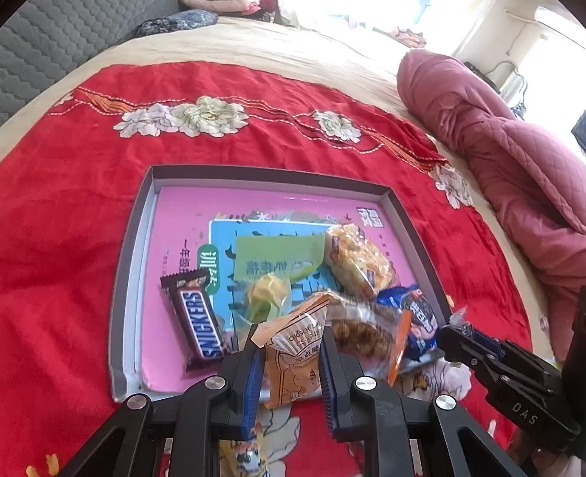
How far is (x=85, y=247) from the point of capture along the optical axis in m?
0.19

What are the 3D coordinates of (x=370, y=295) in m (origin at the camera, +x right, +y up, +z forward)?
(0.068, -0.049, 0.219)

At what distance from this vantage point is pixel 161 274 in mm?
202

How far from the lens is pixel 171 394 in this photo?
143 mm

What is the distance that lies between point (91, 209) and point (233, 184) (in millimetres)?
159

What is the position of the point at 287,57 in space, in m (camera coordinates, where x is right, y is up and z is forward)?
(-0.017, 0.591, 0.706)

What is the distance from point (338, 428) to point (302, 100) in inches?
20.79

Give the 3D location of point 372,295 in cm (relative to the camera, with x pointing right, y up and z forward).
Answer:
(6.9, -4.9, 21.8)

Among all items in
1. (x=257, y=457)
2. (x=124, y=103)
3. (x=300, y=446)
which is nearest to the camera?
(x=257, y=457)

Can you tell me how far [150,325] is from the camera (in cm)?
17.1

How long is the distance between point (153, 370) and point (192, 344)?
3.8cm

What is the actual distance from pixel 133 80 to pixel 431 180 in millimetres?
618

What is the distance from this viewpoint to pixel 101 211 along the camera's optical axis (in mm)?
212

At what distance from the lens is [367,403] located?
6.5 centimetres

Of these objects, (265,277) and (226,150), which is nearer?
(265,277)

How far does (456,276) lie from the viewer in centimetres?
31.2

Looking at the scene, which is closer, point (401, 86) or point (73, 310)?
point (73, 310)

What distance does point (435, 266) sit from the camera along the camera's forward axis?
0.30 metres

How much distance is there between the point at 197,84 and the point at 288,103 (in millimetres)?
178

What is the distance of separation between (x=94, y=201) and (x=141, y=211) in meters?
0.07

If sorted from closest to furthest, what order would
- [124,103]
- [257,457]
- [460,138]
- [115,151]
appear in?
1. [257,457]
2. [115,151]
3. [124,103]
4. [460,138]

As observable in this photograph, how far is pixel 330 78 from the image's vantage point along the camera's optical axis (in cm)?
66.7

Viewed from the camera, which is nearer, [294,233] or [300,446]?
[300,446]
